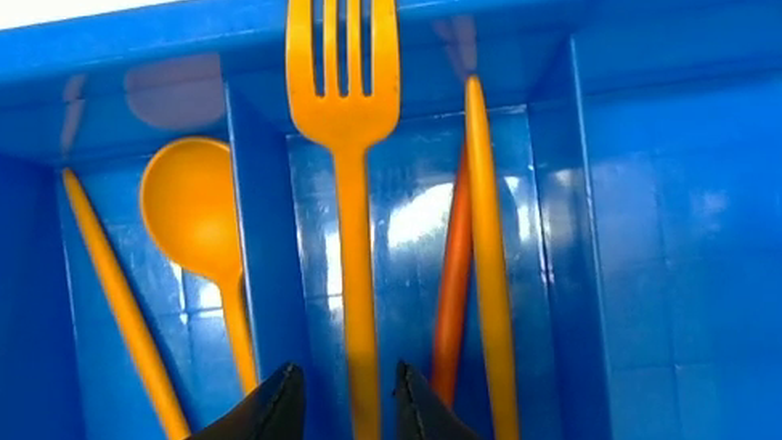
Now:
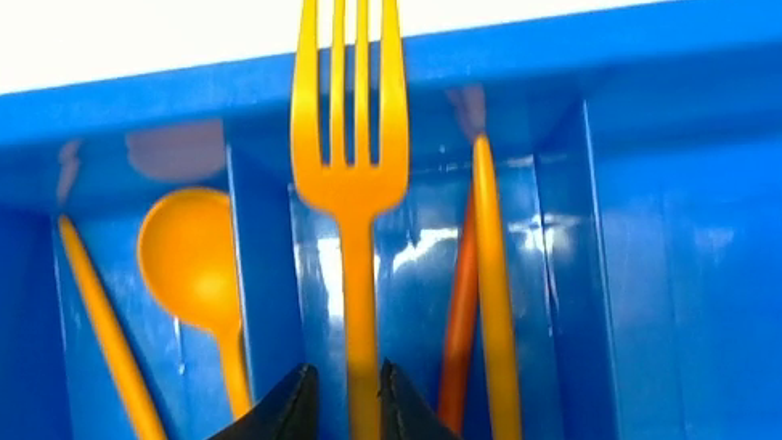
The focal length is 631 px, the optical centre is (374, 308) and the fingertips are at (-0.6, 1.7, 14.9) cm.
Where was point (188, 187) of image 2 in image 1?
[189, 136]
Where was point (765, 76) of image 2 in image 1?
[751, 7]
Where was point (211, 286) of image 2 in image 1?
[212, 234]
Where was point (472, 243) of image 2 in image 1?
[466, 190]
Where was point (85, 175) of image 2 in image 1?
[88, 124]
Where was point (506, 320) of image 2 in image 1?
[500, 277]
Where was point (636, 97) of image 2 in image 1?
[624, 33]
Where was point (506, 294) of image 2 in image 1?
[500, 248]
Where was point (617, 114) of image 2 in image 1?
[606, 55]
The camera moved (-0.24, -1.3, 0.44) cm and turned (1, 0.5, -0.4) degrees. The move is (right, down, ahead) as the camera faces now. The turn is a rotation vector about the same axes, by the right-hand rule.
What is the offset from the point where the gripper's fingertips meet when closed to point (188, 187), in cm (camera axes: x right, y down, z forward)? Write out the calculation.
In image 1: (189, 136)
Lens distortion: small
With the camera's turn undone = (189, 136) rotated by (-1, -0.5, 0.4) degrees = (185, 146)
Parallax in y = 146 - 187 = -41 px
Pixels from centre = 146 - 308 = -162 px
Depth = (focal length * move down - pixels from centre * move ahead) / parallax = (631 * (-1.3) - (-162) * 0.44) / (-41) = (-820.3 - (-71.28)) / (-41) = -749.02 / (-41) = 18.3 cm
Right of the camera = (x - centre x) * depth / focal length = (188 - 374) * 18.3 / 631 = -5.4 cm
Down from the camera = (y - centre y) * depth / focal length = (187 - 308) * 18.3 / 631 = -3.5 cm
Offset = (right, down, depth) - fingertips = (-5.4, -3.5, 18.3) - (-0.6, 1.7, 14.9) = (-4.8, -5.2, 3.4) cm
Would closing now pinch that exact spot? no
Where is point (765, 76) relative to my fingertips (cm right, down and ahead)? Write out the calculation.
In image 1: (751, 7)
Lens distortion: small
With the camera's turn undone = (751, 7) rotated by (-1, -0.5, 0.4) degrees = (743, 24)
Parallax in y = 24 - 76 = -52 px
Pixels from centre = 24 - 308 = -284 px
Depth = (focal length * move down - pixels from centre * move ahead) / parallax = (631 * (-1.3) - (-284) * 0.44) / (-52) = (-820.3 - (-124.96)) / (-52) = -695.34 / (-52) = 13.4 cm
Right of the camera = (x - centre x) * depth / focal length = (765 - 374) * 13.4 / 631 = 8.3 cm
Down from the camera = (y - centre y) * depth / focal length = (76 - 308) * 13.4 / 631 = -4.9 cm
Offset = (right, down, depth) - fingertips = (8.3, -4.9, 13.4) - (-0.6, 1.7, 14.9) = (8.9, -6.6, -1.5) cm
Would closing now pinch that exact spot? no
